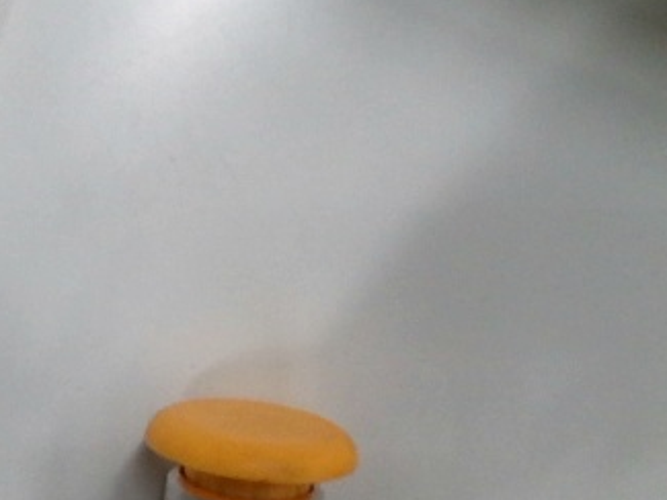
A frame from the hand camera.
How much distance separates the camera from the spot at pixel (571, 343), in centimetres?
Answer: 17.5 centimetres.
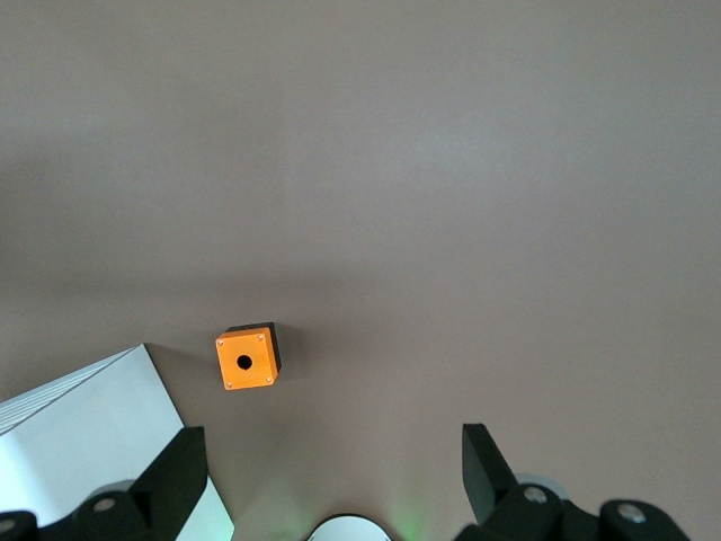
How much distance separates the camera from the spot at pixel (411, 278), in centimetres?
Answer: 65.6 centimetres.
